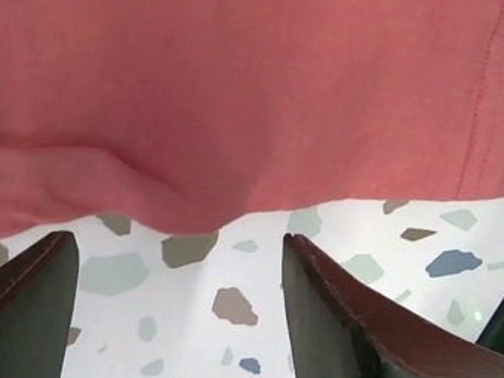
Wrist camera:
[INFO] lateral move to align with the pink hem at pixel (171, 210): left by 0.004 m
[INFO] forward reach from the fingertips to the pink hem at pixel (171, 210): 0.027 m
